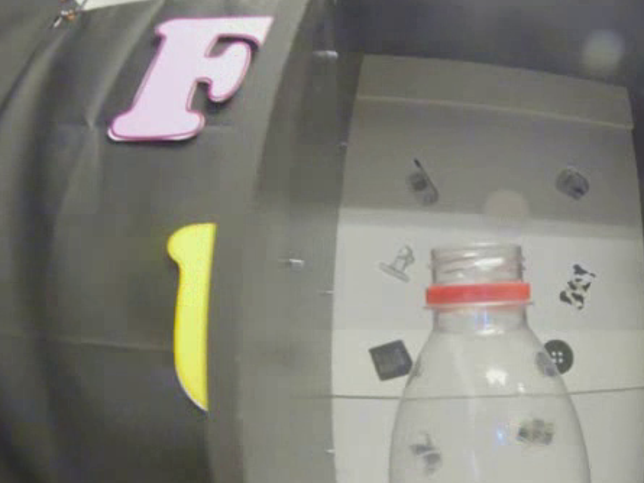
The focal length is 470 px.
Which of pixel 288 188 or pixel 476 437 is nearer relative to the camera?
pixel 476 437

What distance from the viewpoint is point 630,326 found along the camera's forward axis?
0.41 meters

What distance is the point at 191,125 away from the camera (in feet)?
2.46

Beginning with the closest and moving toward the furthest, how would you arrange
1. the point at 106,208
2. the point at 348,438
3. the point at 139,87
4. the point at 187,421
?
the point at 348,438 → the point at 187,421 → the point at 106,208 → the point at 139,87

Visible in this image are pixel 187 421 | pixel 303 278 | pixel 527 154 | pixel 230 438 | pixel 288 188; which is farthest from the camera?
pixel 187 421

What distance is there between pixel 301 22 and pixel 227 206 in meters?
0.12

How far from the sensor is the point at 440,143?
0.51m

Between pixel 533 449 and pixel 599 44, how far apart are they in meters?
0.52

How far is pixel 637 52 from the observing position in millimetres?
403

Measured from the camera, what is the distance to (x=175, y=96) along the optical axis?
2.552 ft

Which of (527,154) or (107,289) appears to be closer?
(527,154)

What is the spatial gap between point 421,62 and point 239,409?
21.08 inches

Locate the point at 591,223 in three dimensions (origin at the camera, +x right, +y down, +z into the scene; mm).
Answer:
(300, -28, 457)

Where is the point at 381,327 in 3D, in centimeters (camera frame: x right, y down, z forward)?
(5.7, 9.6, 44.9)

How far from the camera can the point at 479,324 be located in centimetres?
11.4

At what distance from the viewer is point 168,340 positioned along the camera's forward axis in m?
0.61

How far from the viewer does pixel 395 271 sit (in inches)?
18.37

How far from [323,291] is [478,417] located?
0.997 feet

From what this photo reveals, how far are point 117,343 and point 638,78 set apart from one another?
2.676 ft

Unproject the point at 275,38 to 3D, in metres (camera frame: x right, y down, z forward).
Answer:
(-0.031, -0.111, 0.209)

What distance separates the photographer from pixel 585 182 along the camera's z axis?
1.561 ft

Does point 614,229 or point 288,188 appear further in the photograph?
point 614,229

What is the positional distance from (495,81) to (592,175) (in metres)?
0.19
